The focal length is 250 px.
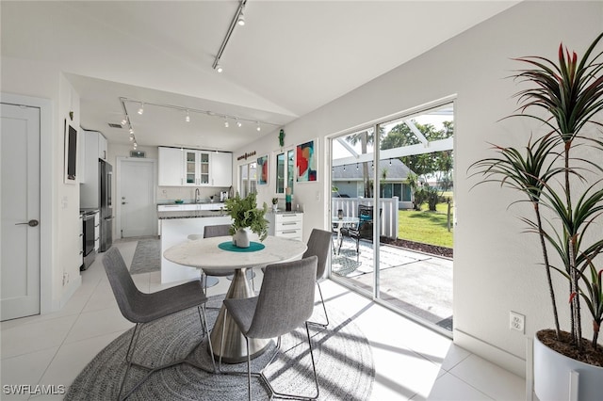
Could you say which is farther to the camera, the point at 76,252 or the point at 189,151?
the point at 189,151

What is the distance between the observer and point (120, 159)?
637 cm

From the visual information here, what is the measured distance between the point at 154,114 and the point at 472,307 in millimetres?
4677

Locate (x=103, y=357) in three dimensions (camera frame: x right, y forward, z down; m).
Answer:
(-1.44, 1.83, 1.14)

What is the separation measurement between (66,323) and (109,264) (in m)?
1.52

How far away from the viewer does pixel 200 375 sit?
5.45 feet

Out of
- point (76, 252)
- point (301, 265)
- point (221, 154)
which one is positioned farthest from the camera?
point (221, 154)

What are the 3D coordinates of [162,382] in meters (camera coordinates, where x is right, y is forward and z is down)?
(-0.88, 1.60, 1.16)

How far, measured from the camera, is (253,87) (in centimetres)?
336

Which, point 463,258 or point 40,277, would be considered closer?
point 463,258

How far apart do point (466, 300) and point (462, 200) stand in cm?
80

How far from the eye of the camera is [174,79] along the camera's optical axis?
3023 millimetres

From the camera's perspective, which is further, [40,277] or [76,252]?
[76,252]

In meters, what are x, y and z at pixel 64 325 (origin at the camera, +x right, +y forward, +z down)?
(-2.14, 2.28, 1.13)

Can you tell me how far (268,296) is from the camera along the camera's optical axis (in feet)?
4.24

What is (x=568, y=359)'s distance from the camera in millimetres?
1025

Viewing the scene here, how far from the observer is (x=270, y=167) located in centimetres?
511

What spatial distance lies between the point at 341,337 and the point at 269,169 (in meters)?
3.64

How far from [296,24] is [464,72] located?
58.1 inches

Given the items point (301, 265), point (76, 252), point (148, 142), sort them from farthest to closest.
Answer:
point (148, 142), point (76, 252), point (301, 265)

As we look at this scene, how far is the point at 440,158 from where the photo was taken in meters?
2.42

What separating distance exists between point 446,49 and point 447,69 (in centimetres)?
17

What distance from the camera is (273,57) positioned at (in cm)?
274
